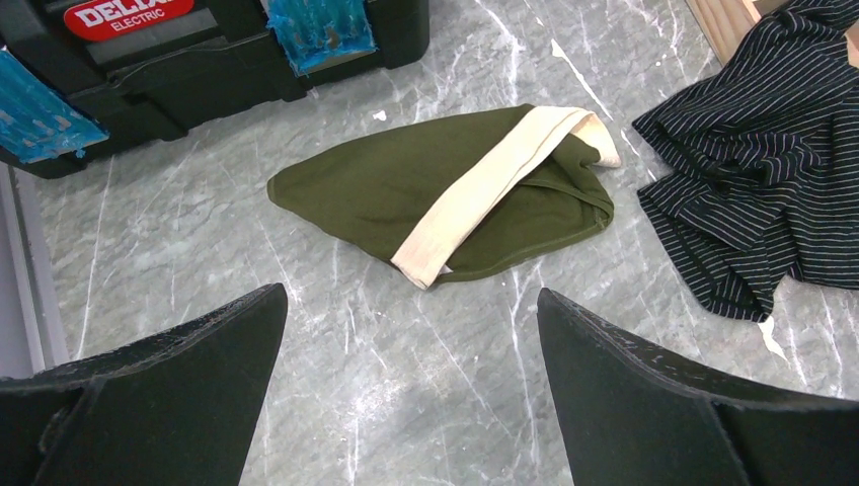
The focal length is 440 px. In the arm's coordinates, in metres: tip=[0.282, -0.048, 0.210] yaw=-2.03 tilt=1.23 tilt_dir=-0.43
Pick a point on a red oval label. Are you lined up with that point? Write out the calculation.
Red oval label: at (99, 20)
Where the gripper would land if lowered straight down: (442, 355)
Offset right in the picture ≈ -0.212 m
Offset up in the picture ≈ 0.193 m
Picture right, in the arm's axes = (cos(yaw), sin(yaw)) = (cos(-2.03), sin(-2.03)) = (-0.443, -0.896)
Picture up, in the arm's axes = (-sin(yaw), cos(yaw)) = (0.896, -0.443)
Move = offset right * picture right + offset up * picture up = -0.212 * (-0.443, -0.896) + 0.193 * (0.896, -0.443) = (0.267, 0.104) m
Target = tip + move = (0.282, -0.048) + (0.267, 0.104) = (0.549, 0.056) m
Distance to move = sqrt(0.267^2 + 0.104^2) = 0.287 m
Lined up (within 0.02 m)? 0.287 >= 0.02, so no
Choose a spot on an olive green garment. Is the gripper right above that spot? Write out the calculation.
Olive green garment: at (362, 189)
Where the gripper would land if lowered straight down: (442, 355)
Offset right in the picture ≈ -0.062 m
Offset up in the picture ≈ 0.125 m
Picture right, in the arm's axes = (cos(yaw), sin(yaw)) = (cos(-2.03), sin(-2.03)) = (-0.443, -0.896)
Picture up, in the arm's axes = (-sin(yaw), cos(yaw)) = (0.896, -0.443)
Move = offset right * picture right + offset up * picture up = -0.062 * (-0.443, -0.896) + 0.125 * (0.896, -0.443) = (0.139, 0.000) m
Target = tip + move = (0.282, -0.048) + (0.139, 0.000) = (0.421, -0.048) m
Distance to move = sqrt(0.139^2 + 0.000^2) = 0.139 m
Lined up (within 0.02 m)? 0.139 >= 0.02, so no
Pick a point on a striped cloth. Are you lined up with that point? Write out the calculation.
Striped cloth: at (753, 212)
Where the gripper would land if lowered straight down: (442, 355)
Offset right in the picture ≈ 0.224 m
Offset up in the picture ≈ 0.095 m
Picture right, in the arm's axes = (cos(yaw), sin(yaw)) = (cos(-2.03), sin(-2.03)) = (-0.443, -0.896)
Picture up, in the arm's axes = (-sin(yaw), cos(yaw)) = (0.896, -0.443)
Move = offset right * picture right + offset up * picture up = 0.224 * (-0.443, -0.896) + 0.095 * (0.896, -0.443) = (-0.014, -0.243) m
Target = tip + move = (0.282, -0.048) + (-0.014, -0.243) = (0.268, -0.291) m
Distance to move = sqrt((-0.014)^2 + (-0.243)^2) = 0.243 m
Lined up (within 0.02 m)? 0.243 >= 0.02, so no
